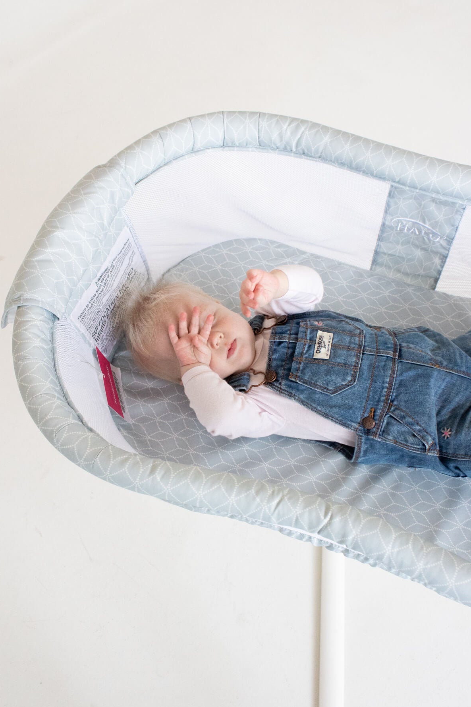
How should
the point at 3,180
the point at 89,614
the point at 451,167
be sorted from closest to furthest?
the point at 451,167 → the point at 89,614 → the point at 3,180

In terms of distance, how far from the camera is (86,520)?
51.2 inches

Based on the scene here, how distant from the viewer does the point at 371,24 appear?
191cm

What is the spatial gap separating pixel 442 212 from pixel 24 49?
155cm

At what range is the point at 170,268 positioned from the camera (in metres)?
1.26

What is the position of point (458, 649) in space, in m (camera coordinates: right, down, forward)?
(0.44, 0.58, 1.16)

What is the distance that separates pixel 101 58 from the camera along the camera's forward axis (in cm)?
192

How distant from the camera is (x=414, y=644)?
3.85 feet

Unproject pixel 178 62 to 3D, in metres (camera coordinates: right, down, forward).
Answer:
(-0.18, -0.93, 1.90)

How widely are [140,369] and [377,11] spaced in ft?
5.03

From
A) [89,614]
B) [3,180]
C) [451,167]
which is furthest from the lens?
[3,180]

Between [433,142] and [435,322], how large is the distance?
782 mm

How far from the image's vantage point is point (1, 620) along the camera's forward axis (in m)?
1.22

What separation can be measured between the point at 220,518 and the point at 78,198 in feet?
2.44

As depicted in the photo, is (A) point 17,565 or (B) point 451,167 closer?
(B) point 451,167

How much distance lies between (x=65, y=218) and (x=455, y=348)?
2.29 feet

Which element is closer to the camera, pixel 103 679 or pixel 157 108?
pixel 103 679

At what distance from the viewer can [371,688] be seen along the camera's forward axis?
1140 millimetres

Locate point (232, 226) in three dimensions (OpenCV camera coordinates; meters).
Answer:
(-0.01, -0.27, 1.24)

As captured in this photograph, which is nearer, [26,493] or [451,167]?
[451,167]

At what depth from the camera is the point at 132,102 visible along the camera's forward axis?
72.3 inches

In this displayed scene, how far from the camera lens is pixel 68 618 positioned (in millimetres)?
1217

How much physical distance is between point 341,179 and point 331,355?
1.08 ft
